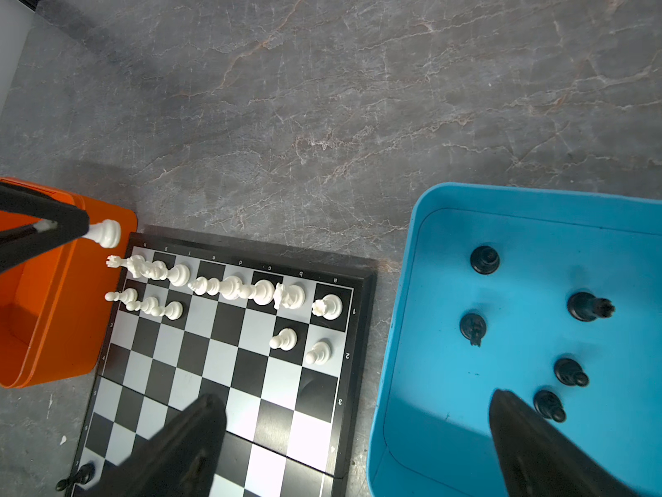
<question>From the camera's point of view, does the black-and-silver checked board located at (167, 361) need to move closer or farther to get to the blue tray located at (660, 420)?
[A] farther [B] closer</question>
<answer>[B] closer</answer>
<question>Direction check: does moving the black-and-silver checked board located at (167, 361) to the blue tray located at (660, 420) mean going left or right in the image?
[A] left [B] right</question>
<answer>[B] right</answer>
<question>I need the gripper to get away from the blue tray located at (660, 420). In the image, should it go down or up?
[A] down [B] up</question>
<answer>[B] up</answer>
